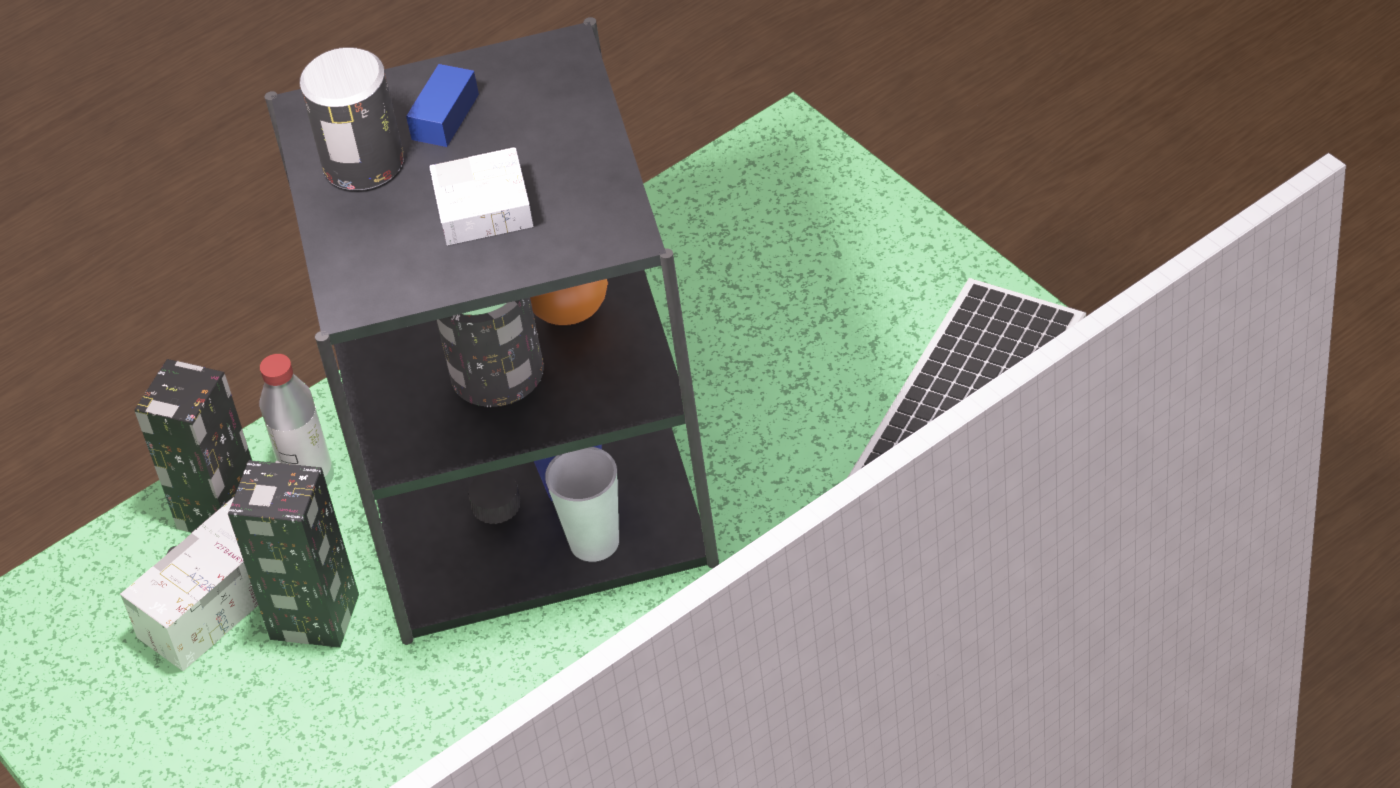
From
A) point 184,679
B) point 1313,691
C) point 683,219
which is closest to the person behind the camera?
point 184,679

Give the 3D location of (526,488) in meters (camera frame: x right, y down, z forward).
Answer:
(-0.172, 0.094, 2.968)

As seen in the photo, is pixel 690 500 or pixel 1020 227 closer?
pixel 690 500

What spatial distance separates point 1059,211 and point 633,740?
7.423ft

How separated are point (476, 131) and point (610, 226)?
7.16 inches

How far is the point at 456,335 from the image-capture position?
2.69 meters

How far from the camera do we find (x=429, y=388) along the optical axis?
278.6cm

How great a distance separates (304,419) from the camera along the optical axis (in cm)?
293.3

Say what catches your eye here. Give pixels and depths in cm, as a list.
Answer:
- box [294,553]: 277.2 cm
- cup [586,501]: 281.6 cm

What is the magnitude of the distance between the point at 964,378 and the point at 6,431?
1892mm

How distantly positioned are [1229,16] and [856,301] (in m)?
1.82

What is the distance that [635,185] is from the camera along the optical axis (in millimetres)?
2639

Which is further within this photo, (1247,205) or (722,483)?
(1247,205)

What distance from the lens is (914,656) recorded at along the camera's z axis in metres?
2.58

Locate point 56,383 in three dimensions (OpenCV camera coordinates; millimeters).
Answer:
(-955, -16, 4449)

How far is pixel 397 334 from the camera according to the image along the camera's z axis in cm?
283.6

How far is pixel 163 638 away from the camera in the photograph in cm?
285.0

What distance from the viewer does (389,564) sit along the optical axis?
278.1 centimetres
